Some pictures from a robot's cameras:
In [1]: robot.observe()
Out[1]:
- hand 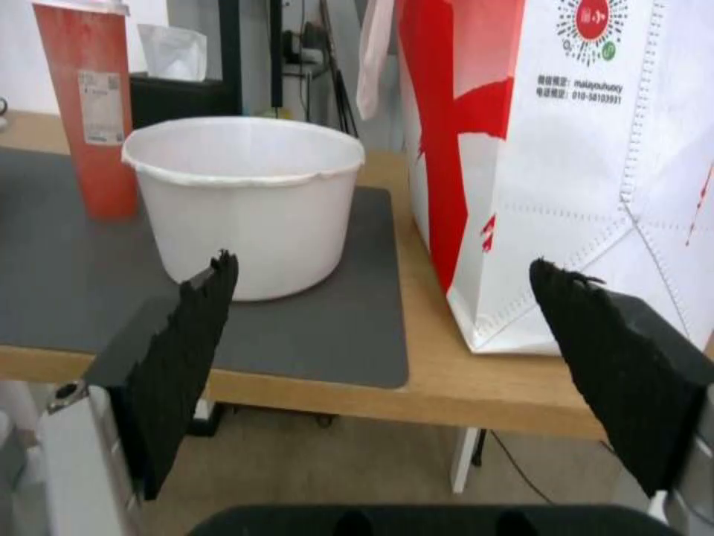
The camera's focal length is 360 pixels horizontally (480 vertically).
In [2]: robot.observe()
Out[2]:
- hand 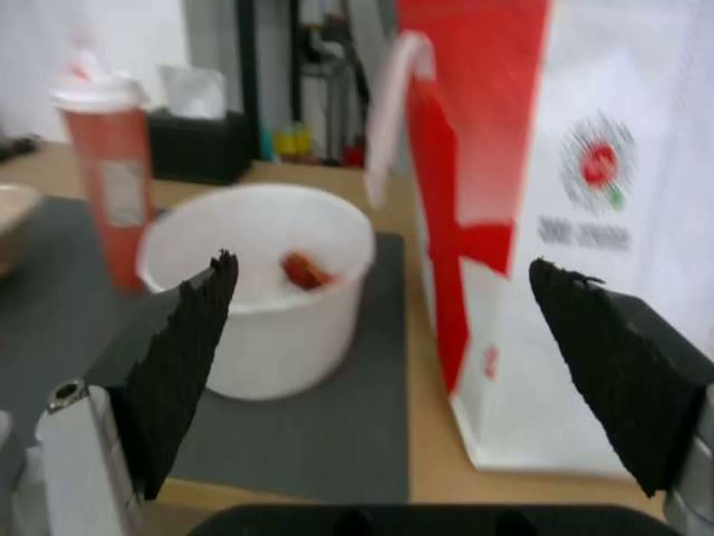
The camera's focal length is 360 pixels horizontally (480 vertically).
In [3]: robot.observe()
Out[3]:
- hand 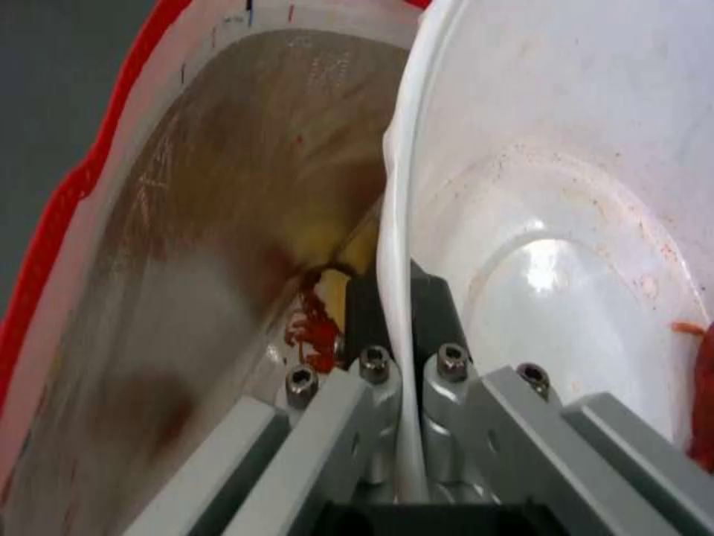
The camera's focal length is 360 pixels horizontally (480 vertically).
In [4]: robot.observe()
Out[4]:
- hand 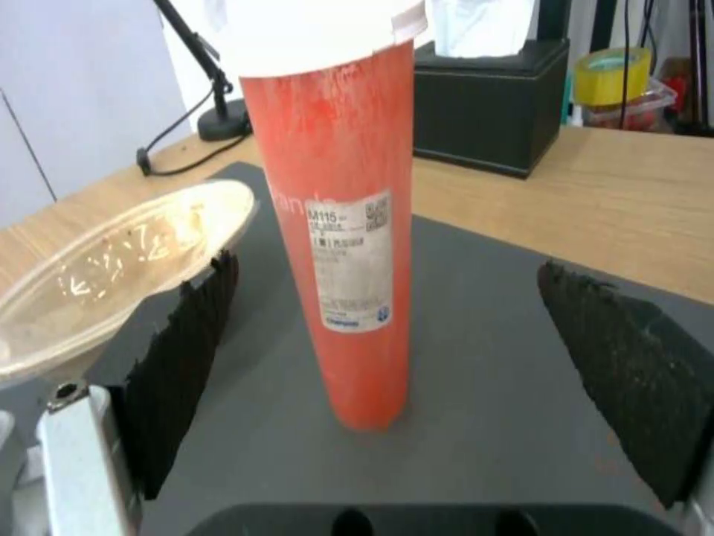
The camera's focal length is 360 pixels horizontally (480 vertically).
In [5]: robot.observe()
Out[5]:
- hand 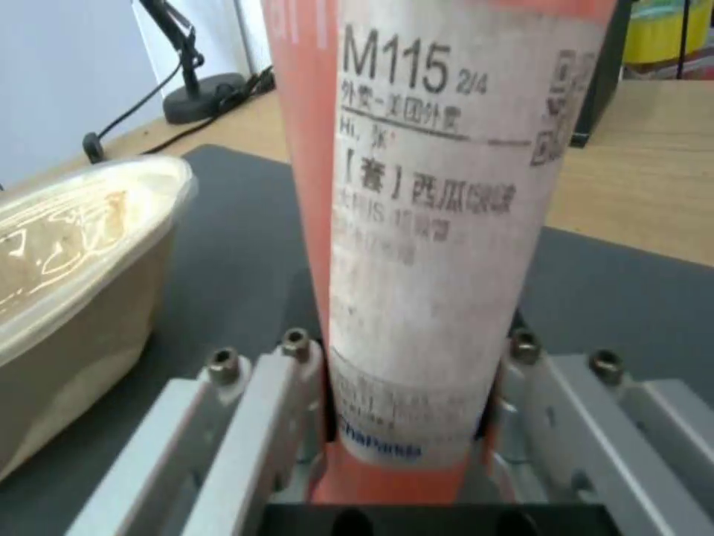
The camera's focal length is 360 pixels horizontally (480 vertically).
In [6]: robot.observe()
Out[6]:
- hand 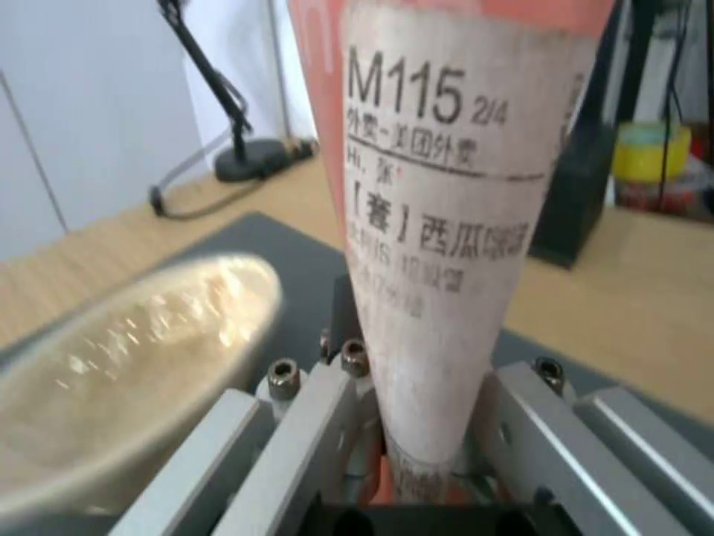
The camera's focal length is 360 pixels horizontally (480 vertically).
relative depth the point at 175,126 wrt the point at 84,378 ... 81 centimeters.
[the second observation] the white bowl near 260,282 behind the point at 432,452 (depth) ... 16 centimeters.
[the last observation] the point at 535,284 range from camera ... 38 centimeters.
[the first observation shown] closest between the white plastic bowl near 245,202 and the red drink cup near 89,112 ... The white plastic bowl.
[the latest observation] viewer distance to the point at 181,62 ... 106 centimeters.
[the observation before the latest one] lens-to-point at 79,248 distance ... 24 centimeters.
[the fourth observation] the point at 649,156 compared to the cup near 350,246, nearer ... The cup near 350,246.
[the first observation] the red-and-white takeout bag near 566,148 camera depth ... 26 centimeters.
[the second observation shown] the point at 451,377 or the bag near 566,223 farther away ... The point at 451,377.
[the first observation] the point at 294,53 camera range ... 205 centimeters.
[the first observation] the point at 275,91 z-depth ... 145 centimeters.
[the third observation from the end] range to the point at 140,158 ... 63 centimeters.
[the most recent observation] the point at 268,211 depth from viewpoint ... 57 centimeters.
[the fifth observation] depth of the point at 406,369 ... 7 centimeters.
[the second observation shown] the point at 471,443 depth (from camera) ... 31 centimeters.
